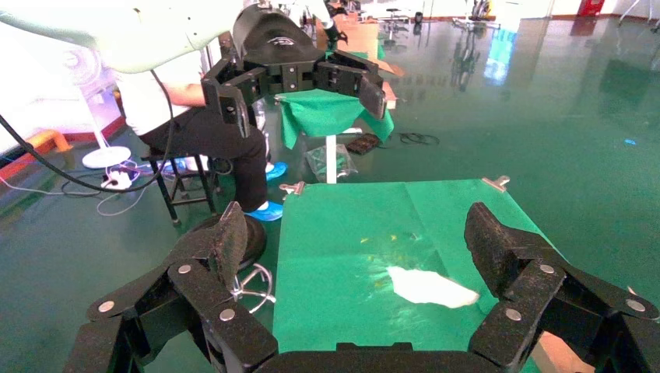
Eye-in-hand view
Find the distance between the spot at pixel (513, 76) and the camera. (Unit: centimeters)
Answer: 382.9 cm.
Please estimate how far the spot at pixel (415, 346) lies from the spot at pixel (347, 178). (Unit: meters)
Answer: 1.655 m.
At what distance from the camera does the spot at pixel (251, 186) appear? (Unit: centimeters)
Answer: 171.5 cm.
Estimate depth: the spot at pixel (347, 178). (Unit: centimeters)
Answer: 216.4 cm.
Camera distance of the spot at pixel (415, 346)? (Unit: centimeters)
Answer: 54.2 cm.
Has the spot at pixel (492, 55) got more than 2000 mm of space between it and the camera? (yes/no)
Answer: Yes.
